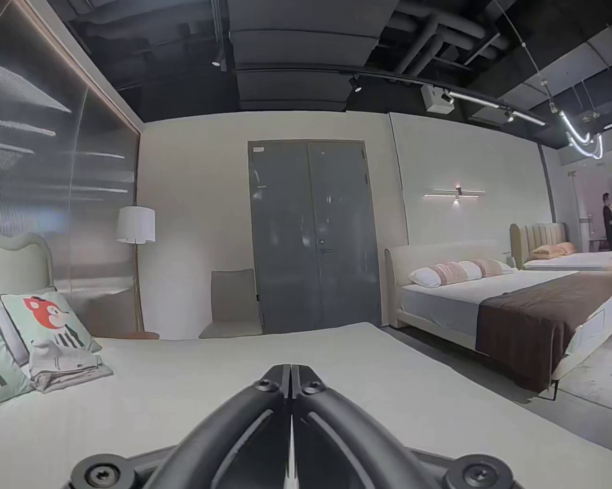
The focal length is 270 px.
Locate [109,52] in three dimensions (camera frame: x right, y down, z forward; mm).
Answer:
(-2520, -2532, 2264)

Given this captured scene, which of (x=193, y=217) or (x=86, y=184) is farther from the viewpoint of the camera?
(x=193, y=217)

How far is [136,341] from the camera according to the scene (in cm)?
120.7

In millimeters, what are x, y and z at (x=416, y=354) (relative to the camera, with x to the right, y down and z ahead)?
(418, 409, 900)

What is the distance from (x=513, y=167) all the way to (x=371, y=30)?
355.2 cm

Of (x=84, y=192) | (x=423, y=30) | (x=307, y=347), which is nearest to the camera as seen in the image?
(x=307, y=347)

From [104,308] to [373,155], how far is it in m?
3.40

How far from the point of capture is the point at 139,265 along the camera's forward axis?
2.69 metres

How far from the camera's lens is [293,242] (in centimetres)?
300.2

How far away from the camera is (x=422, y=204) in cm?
325.8

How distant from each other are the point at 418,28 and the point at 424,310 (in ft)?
10.64

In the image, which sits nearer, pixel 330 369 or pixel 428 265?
pixel 330 369

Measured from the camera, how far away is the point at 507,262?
334.5 cm

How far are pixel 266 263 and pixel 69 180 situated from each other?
6.924ft

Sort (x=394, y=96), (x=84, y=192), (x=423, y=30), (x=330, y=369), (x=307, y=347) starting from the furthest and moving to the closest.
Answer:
(x=394, y=96) → (x=423, y=30) → (x=84, y=192) → (x=307, y=347) → (x=330, y=369)

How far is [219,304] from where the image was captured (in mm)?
2053

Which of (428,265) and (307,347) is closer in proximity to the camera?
(307,347)

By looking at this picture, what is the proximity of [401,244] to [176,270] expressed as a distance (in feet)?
8.78

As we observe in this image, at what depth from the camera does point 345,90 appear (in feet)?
9.16

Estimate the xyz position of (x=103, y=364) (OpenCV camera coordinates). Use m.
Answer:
(-0.798, 0.474, 0.791)

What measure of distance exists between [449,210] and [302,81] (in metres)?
2.48

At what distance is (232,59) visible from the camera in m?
2.14

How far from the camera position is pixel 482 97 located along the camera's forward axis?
102.43 inches
